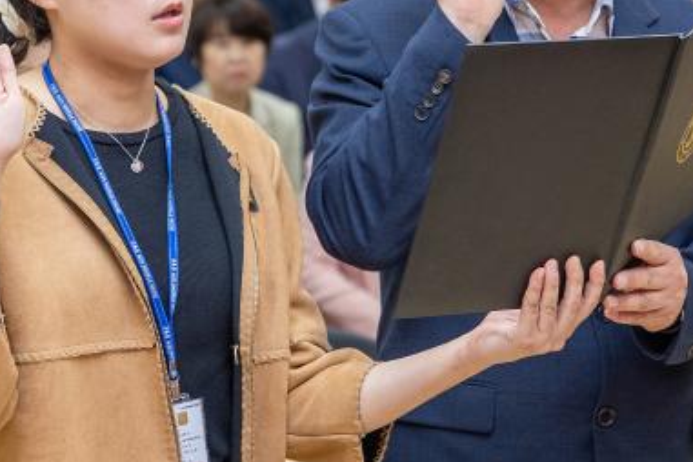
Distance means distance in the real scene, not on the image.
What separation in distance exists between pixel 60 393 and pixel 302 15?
6514 millimetres

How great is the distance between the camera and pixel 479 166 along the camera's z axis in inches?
67.6

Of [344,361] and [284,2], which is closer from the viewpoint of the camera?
[344,361]

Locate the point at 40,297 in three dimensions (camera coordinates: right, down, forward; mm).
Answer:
(-264, 57, 1827)

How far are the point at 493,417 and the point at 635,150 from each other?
36cm

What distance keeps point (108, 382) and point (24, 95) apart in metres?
0.26

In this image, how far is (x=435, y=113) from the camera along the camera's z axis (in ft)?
5.89

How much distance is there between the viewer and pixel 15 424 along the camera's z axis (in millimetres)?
1837

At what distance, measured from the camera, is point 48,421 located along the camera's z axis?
1.84m

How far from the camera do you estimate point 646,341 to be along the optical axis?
1965 mm

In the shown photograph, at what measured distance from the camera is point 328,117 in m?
1.98

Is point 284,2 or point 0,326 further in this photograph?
point 284,2

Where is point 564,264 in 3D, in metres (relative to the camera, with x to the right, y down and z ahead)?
(0.19, 0.03, 1.81)

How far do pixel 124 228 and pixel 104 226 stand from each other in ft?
0.10

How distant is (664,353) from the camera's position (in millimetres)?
1938

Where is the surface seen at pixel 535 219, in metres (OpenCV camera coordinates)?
(0.16, -0.01, 1.77)

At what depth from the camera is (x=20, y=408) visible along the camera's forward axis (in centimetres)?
184

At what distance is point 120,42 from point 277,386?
13.9 inches

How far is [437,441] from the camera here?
2046mm

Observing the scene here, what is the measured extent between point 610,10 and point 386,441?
47 centimetres
